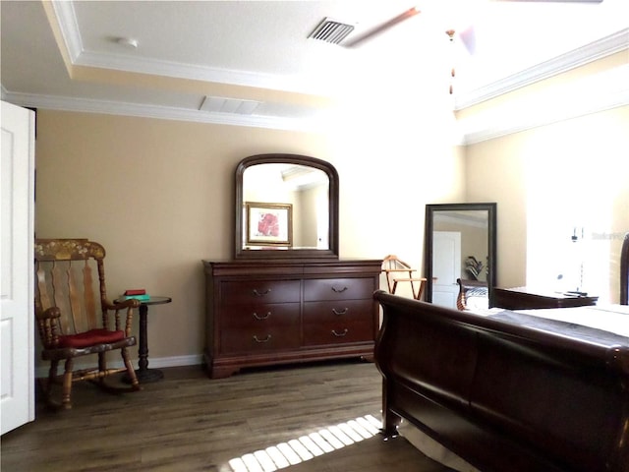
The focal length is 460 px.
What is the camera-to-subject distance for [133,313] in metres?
4.16

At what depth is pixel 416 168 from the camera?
5250 mm

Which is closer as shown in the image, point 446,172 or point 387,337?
point 387,337

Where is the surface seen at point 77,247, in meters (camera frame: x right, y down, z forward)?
(-1.90, 0.09, 3.65)

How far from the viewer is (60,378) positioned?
136 inches

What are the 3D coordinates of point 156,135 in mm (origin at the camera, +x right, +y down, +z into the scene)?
(-1458, -931, 4211)

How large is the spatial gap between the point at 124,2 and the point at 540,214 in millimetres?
4076

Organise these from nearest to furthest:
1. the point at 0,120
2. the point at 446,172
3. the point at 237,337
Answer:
the point at 0,120, the point at 237,337, the point at 446,172

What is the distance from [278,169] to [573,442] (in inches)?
139

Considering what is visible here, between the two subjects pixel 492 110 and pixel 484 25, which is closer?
pixel 484 25

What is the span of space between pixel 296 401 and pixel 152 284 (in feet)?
5.76

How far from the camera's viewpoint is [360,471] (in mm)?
2389

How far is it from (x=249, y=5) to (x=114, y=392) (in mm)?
2948

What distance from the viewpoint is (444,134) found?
5.21 metres

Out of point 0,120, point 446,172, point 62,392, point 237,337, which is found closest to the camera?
point 0,120

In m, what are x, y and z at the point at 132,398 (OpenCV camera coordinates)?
(-1.37, 1.22, 3.41)

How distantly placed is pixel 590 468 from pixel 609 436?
146 millimetres

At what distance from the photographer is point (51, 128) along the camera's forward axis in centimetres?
391

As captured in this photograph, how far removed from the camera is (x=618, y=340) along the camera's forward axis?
6.68 feet

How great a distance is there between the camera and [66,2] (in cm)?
274

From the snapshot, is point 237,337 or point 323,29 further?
point 237,337

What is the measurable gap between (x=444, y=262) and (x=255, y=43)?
3152 millimetres

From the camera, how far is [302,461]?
249 cm
